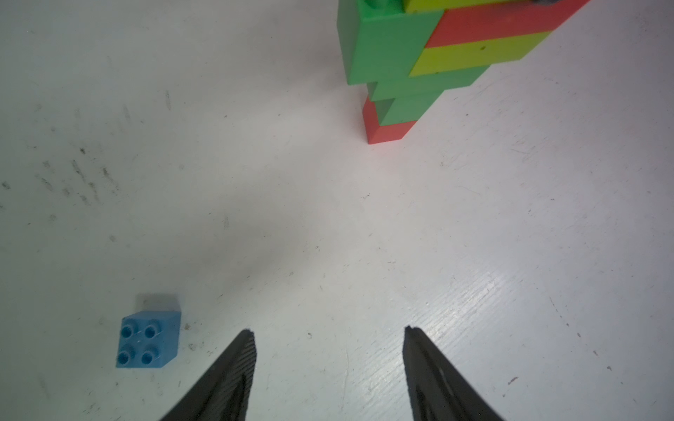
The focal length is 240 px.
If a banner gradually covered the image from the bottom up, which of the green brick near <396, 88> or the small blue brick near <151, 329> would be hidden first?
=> the small blue brick
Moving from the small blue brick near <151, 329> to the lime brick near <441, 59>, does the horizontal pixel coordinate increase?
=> yes
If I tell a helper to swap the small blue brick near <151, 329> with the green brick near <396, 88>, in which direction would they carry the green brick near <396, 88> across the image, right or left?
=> left
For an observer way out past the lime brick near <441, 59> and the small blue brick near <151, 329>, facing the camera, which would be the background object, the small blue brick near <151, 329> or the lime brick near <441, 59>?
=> the lime brick
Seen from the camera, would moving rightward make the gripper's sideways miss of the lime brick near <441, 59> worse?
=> no
